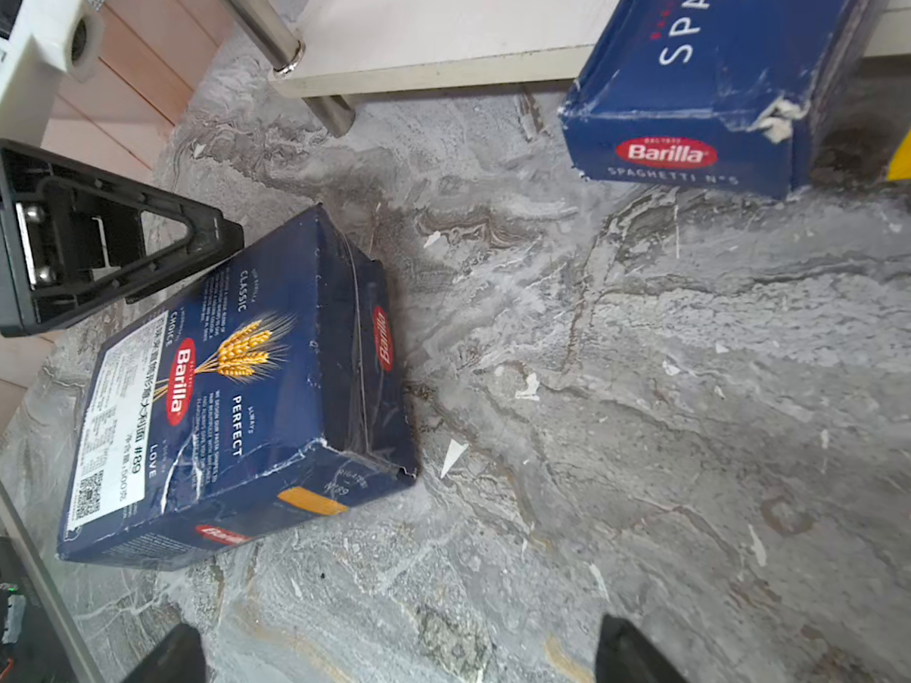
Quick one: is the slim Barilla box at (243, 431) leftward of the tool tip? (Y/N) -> Y
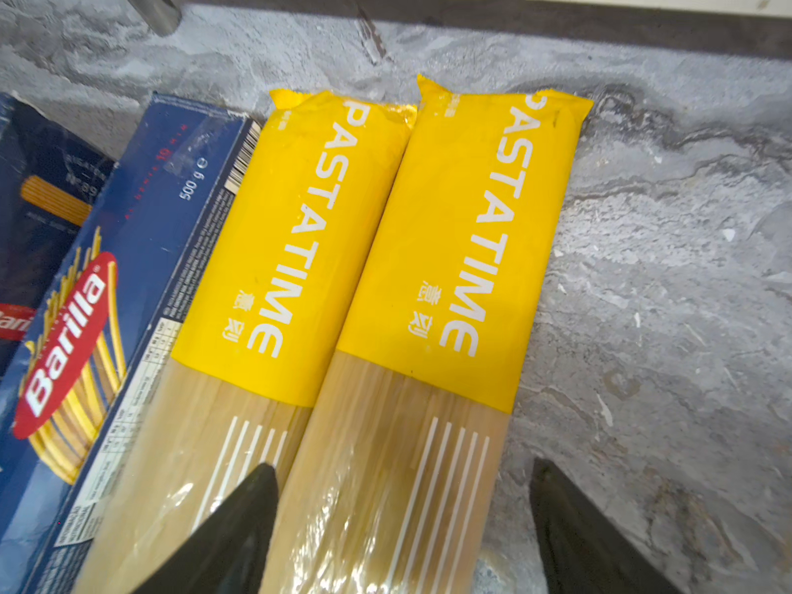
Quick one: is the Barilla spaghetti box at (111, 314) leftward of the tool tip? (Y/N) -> Y
